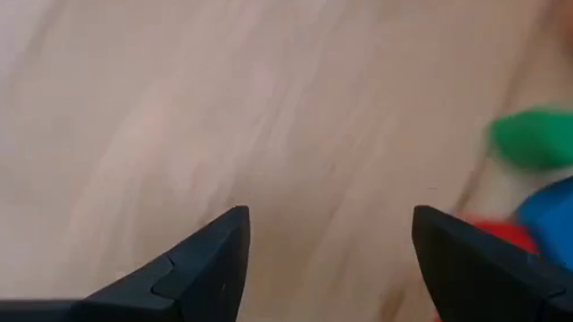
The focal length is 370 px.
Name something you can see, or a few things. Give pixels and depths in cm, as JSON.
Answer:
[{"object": "green block", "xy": [555, 138], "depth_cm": 14.5}]

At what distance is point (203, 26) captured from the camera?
16.1 centimetres

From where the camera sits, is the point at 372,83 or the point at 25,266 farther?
the point at 372,83

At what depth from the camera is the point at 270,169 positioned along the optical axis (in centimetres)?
15.7

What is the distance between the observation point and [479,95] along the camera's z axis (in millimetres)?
175

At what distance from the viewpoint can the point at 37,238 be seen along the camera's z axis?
14.1cm

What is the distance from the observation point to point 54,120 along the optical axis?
0.484ft

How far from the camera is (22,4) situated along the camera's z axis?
151 mm

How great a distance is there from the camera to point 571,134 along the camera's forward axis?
0.147 m

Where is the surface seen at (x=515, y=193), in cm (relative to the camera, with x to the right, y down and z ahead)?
(10.7, 1.5, 17.1)

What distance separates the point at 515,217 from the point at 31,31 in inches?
8.64

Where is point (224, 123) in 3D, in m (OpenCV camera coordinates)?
(-0.026, -0.016, 0.157)

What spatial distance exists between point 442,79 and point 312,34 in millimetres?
65

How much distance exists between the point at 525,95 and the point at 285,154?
0.403ft

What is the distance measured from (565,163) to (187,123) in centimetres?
15.5

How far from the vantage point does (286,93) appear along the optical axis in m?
0.162

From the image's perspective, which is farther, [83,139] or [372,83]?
[372,83]
